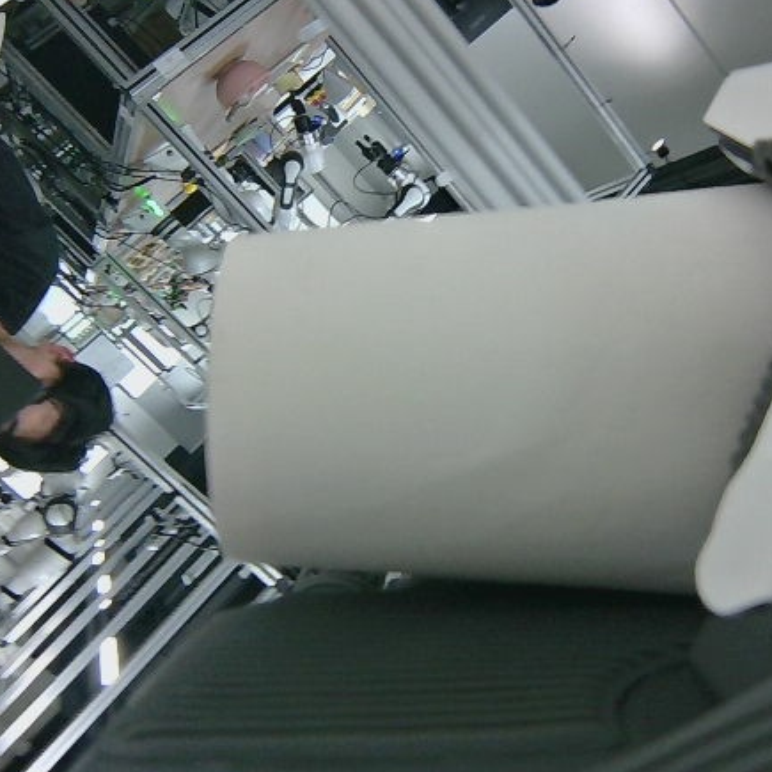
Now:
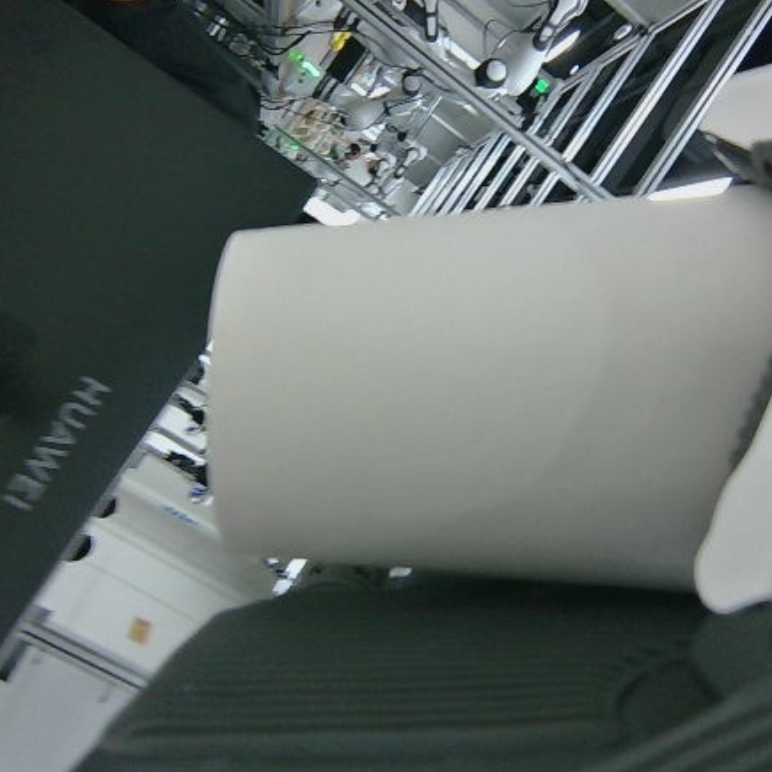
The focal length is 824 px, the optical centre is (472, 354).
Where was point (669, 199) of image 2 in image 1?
moved
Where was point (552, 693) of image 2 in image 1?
on the gripper
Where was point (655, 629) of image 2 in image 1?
on the gripper
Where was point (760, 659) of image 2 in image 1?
on the gripper
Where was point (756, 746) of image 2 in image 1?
on the gripper
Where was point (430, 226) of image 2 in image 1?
moved
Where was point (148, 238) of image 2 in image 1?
out of view
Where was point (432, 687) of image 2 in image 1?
on the gripper
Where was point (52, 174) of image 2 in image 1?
out of view
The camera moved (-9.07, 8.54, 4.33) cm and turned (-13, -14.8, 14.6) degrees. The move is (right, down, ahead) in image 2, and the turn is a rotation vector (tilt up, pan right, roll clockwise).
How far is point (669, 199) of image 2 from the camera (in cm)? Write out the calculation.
Same point in image 1: it moved, so can't triangulate
Estimated depth ~ 11.0 cm
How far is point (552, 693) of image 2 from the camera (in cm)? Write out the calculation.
Same point in image 1: it moves with the camera, so can't triangulate
Estimated depth ~ 8.1 cm
